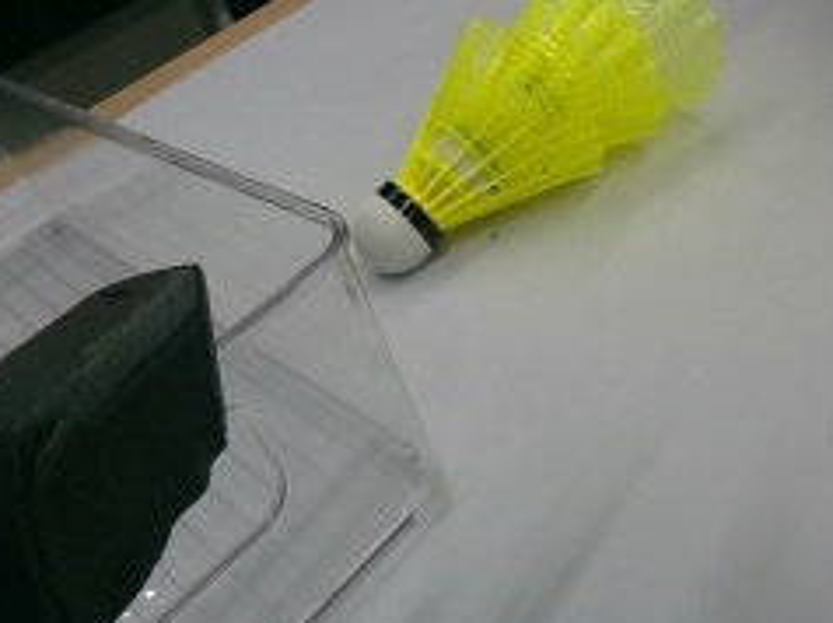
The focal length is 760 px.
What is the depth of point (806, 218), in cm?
23.6
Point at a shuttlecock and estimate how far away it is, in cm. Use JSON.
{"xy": [558, 89], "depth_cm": 24.8}
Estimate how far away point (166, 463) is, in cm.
7.9
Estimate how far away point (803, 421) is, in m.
0.182
